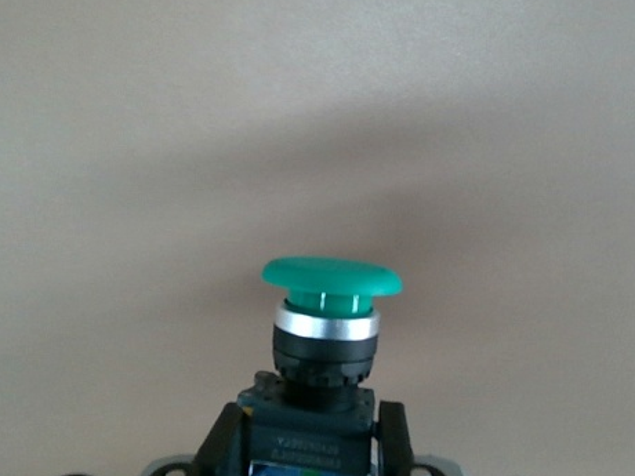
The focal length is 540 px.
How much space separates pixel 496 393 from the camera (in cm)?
34.7

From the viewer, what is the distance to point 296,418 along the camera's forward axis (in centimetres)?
13.9

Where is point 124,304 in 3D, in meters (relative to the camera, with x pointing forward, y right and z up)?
(0.349, -0.123, -0.042)

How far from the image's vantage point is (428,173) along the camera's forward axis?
1.024ft

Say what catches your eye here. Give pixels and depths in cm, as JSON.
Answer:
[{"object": "button", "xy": [323, 320], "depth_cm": 14.2}]

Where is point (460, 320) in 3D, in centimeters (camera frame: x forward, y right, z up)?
(33.5, 9.1, -5.3)

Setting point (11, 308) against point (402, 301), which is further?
point (11, 308)

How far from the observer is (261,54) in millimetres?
302

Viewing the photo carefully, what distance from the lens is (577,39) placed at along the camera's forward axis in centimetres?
28.6

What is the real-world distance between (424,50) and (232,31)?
107 mm

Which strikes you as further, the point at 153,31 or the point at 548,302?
the point at 548,302

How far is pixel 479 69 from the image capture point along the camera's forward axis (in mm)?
294

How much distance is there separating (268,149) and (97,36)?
0.371 ft

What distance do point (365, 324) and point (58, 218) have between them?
261 mm

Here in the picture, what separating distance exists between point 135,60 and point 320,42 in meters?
0.105

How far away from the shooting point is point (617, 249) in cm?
31.5

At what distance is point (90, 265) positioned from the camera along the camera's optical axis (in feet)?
1.129

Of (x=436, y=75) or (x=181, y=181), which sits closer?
(x=436, y=75)
